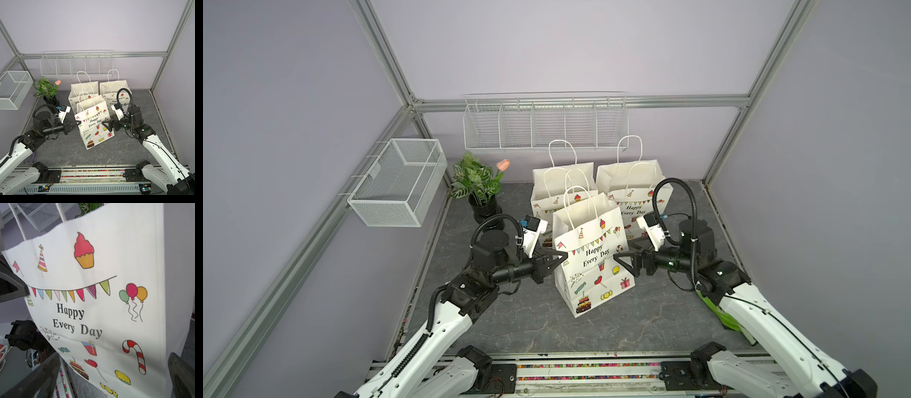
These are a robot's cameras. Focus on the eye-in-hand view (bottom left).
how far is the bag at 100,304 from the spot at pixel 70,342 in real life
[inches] about 4in
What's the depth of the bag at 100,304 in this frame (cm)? about 10cm
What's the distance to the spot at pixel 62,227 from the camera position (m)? about 0.09m
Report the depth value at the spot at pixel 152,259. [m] about 0.06m
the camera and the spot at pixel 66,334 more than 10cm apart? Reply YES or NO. YES
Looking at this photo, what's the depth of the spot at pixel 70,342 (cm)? about 17cm
